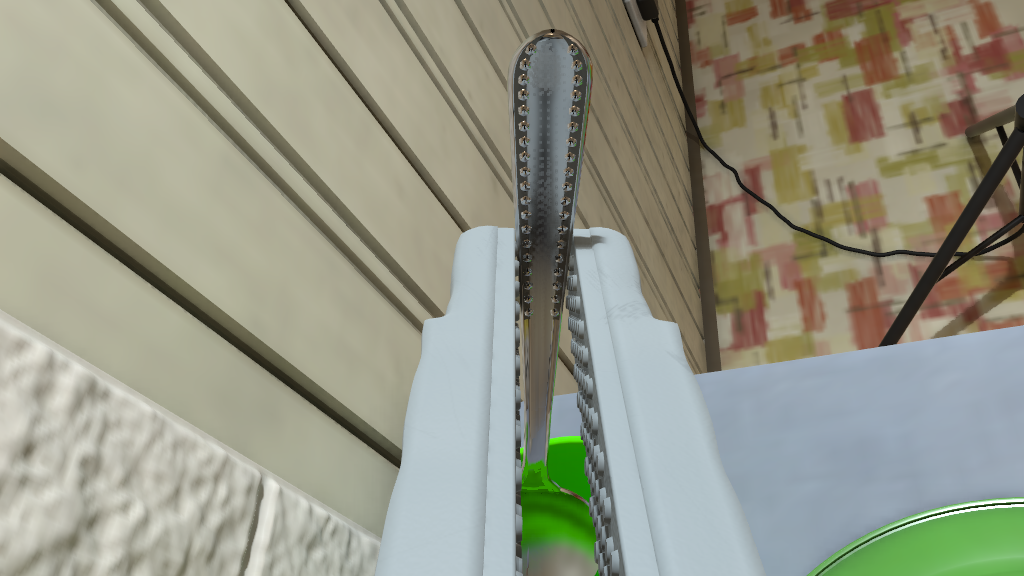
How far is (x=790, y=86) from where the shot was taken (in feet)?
4.605

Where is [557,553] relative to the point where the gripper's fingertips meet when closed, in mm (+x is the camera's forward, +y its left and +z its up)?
(61, -6, -76)

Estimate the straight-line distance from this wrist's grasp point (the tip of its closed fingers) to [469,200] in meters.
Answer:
0.352

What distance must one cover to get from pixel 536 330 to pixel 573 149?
3.7 cm

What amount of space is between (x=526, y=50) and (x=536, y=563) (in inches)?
5.79

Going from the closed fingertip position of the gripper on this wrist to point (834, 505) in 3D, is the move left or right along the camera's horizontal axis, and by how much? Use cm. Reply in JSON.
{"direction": "right", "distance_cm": 11.0}

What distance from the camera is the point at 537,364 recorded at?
0.171 metres

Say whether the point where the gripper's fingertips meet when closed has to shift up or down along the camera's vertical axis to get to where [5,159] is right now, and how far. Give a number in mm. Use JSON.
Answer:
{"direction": "up", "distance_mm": 31}

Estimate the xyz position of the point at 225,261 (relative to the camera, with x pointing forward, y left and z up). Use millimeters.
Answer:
(301, 102, 9)

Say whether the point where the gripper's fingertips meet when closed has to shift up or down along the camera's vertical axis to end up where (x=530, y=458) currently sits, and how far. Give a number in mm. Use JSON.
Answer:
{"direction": "down", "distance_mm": 42}

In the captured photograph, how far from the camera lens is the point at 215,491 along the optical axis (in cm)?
26.9

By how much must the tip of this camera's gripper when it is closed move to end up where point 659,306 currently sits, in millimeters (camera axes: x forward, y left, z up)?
(803, -163, -26)

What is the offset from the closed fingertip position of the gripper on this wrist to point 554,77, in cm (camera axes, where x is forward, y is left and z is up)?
(-2.4, -0.1, 3.1)

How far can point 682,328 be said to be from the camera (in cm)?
107.5

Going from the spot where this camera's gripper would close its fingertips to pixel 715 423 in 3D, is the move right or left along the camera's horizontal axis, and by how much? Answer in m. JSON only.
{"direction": "right", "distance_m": 0.076}

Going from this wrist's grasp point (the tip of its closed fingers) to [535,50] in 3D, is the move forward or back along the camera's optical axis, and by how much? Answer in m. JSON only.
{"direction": "back", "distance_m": 0.028}

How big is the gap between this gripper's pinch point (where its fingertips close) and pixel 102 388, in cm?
14.2

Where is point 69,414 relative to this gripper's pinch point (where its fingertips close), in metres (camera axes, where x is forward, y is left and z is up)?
(0.057, 0.123, -0.038)

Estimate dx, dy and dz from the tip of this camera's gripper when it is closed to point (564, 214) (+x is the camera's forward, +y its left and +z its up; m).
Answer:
(-0.011, -0.004, 0.009)
